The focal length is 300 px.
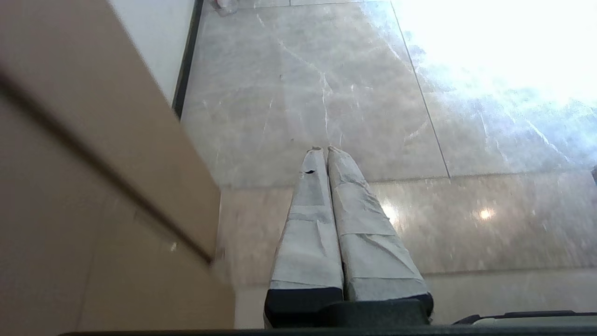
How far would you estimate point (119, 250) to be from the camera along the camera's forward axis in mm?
282

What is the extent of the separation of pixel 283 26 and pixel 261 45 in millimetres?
131

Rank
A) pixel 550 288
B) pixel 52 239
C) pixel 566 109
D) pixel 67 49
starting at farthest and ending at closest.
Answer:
pixel 566 109 > pixel 550 288 > pixel 67 49 > pixel 52 239

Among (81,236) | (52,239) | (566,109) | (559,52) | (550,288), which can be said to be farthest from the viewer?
(559,52)

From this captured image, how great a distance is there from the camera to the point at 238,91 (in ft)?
3.29

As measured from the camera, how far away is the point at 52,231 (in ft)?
0.68

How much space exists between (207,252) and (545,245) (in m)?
0.79

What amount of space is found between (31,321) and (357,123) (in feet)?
2.76

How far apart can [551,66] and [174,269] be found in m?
1.28

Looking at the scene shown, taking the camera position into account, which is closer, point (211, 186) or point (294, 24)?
point (211, 186)

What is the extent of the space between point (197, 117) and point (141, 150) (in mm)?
557

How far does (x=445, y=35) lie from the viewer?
1108mm

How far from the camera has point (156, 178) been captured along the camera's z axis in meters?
0.46

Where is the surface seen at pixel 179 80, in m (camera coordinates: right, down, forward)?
(-0.390, -0.306, 0.992)

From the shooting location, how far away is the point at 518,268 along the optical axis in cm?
68.8

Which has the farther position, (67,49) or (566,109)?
(566,109)

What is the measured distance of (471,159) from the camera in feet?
2.75

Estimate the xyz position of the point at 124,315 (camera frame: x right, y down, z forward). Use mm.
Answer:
(-162, 132, 280)

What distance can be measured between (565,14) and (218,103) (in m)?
1.33

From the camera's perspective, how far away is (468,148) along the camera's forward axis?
0.86 meters

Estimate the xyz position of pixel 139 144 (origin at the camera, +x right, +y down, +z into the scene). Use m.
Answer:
(-0.222, -0.041, 0.422)

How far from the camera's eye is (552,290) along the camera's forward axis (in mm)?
661

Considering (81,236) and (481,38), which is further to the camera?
(481,38)
